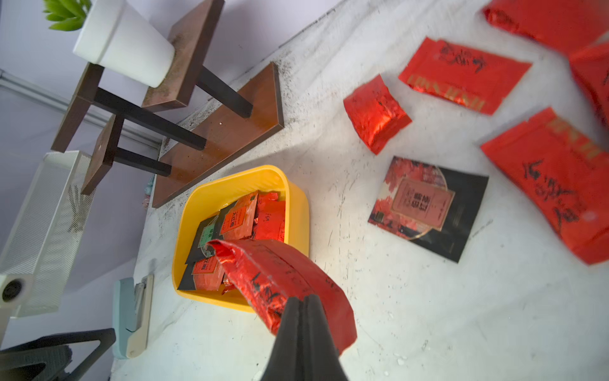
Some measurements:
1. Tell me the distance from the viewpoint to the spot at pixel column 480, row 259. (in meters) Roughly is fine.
~0.19 meters.
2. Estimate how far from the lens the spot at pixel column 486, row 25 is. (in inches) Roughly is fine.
~9 inches.
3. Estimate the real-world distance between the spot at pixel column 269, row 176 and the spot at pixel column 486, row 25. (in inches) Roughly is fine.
~12 inches.
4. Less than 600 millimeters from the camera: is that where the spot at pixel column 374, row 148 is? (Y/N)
Y.
